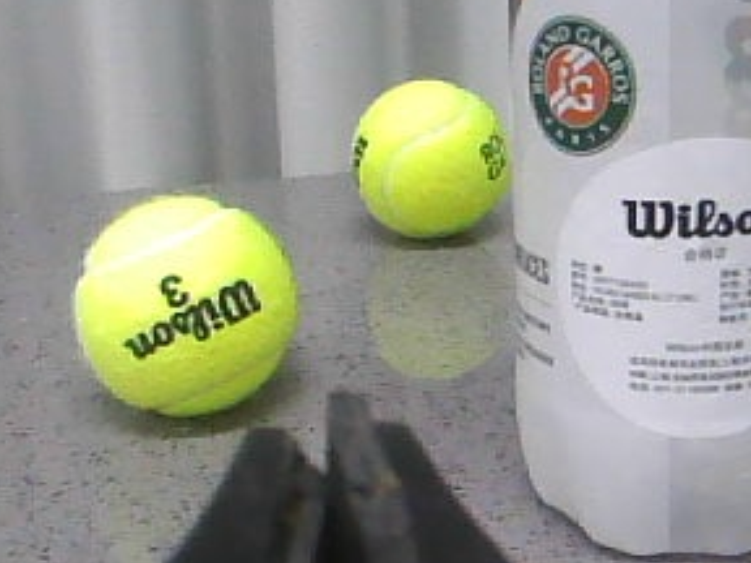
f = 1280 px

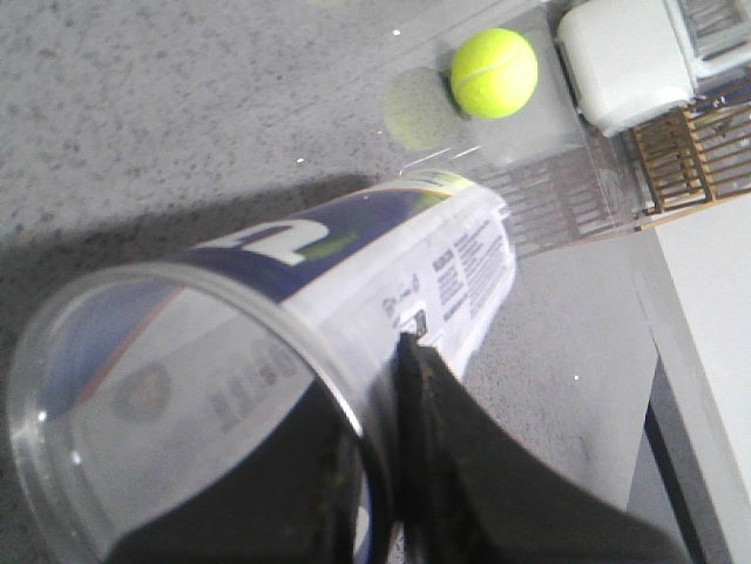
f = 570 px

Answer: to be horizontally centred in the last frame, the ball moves left.
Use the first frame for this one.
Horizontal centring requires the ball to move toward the right.
